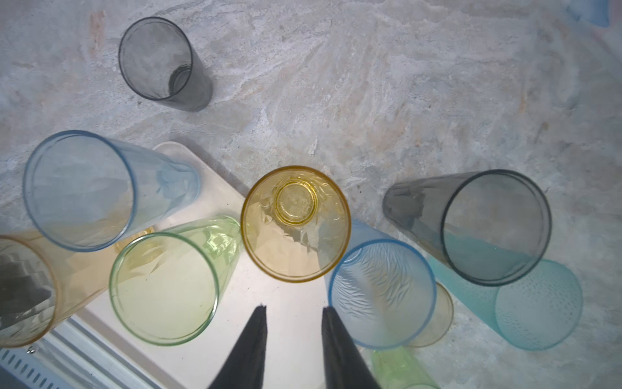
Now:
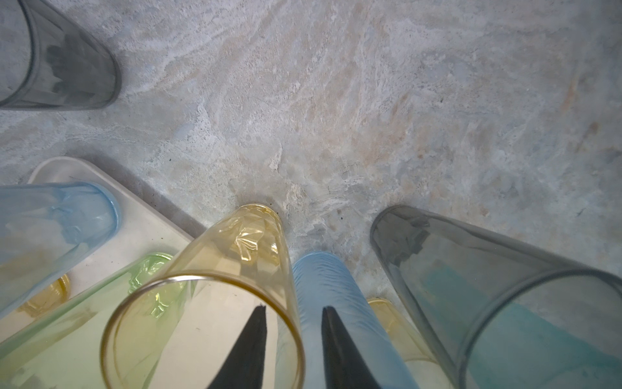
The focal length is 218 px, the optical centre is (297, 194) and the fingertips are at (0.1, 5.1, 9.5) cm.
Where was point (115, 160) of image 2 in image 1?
[201, 147]
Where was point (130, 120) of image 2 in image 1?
[214, 119]
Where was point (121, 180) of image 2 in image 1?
[204, 160]
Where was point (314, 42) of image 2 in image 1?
[340, 69]
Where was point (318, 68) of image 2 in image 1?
[343, 86]
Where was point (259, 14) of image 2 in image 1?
[305, 52]
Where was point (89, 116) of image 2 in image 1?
[187, 117]
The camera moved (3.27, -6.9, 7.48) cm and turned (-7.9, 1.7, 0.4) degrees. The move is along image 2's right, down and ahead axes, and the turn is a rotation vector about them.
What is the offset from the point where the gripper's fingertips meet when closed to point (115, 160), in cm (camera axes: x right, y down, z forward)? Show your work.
Same point in image 1: (201, 147)
Lens distortion: small
With the camera's turn undone = (201, 147) rotated by (7.9, -1.7, -0.4) degrees = (189, 114)
Shift in x = 189 - 115 = 74 px
Pixels from centre = 189 - 297 = -108 px
Depth = (focal length * move right - pixels from centre * move ahead) / shift = (218 * 3.27 - (-108) * 7.48) / 74 = (712.86 - (-807.84)) / 74 = 1520.7 / 74 = 20.6 cm
Right of the camera ~ -17.2 cm
Down from the camera ~ -3.0 cm
From the fingertips = (right, down, depth) - fingertips = (-17.2, -3.0, 20.6) - (0.1, 5.1, 9.5) = (-17.3, -8.1, 11.1) cm
If I closed now, would that point be between the fingertips? no
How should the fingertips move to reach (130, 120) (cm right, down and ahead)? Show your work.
Same point in image 1: (214, 119)
Lens distortion: small
With the camera's turn undone = (214, 119) rotated by (7.9, -1.7, -0.4) degrees = (201, 83)
Shift in x = 201 - 130 = 71 px
Pixels from centre = 201 - 297 = -96 px
Depth = (focal length * move right - pixels from centre * move ahead) / shift = (218 * 3.27 - (-96) * 7.48) / 71 = (712.86 - (-718.08)) / 71 = 1430.94 / 71 = 20.2 cm
Right of the camera ~ -15.5 cm
Down from the camera ~ -6.4 cm
From the fingertips = (right, down, depth) - fingertips = (-15.5, -6.4, 20.2) - (0.1, 5.1, 9.5) = (-15.6, -11.5, 10.7) cm
If I closed now, would that point be between the fingertips? no
